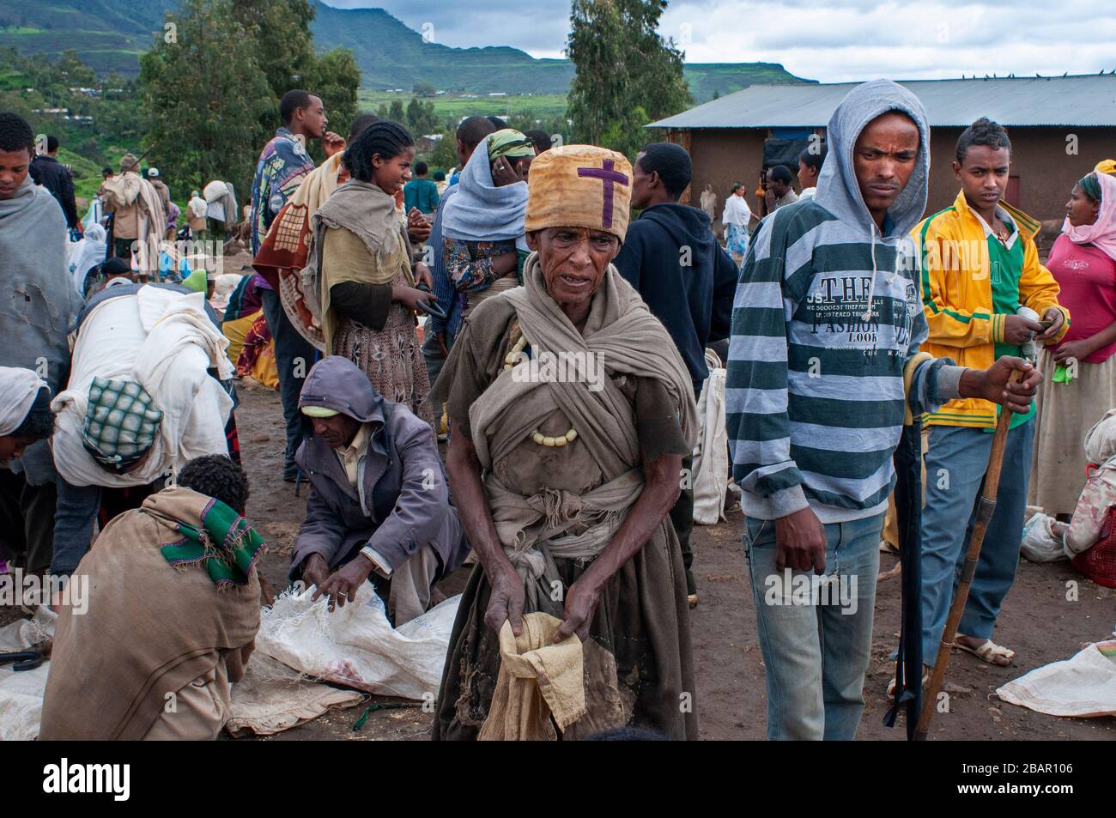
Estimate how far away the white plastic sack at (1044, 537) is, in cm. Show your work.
Edge pixels: (1040, 511), (1040, 563)
Physical size ≈ 30.9 cm
Apparent size = 563 − 511 = 52 px
Focal length ≈ 970 px
Depth = focal length × physical size ÷ apparent size = 970 × 30.9 ÷ 52 = 576.4 cm
